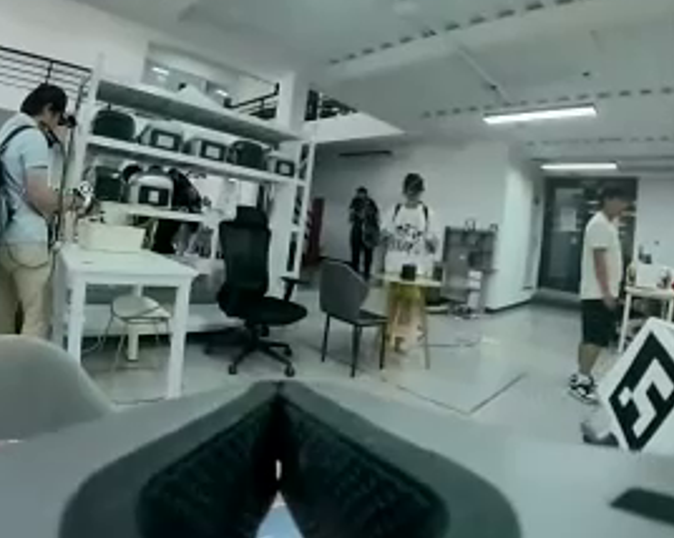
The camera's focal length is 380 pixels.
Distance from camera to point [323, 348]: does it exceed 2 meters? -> yes
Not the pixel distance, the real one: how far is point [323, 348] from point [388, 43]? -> It's about 2.92 meters.
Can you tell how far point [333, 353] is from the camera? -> 3.32 meters from the camera.
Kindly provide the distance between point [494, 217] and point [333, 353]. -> Looks like 3.73 meters.
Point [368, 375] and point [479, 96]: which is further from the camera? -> Point [479, 96].
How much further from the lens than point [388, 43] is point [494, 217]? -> 2.39 meters, approximately.
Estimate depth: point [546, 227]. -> That's 6.37 meters.
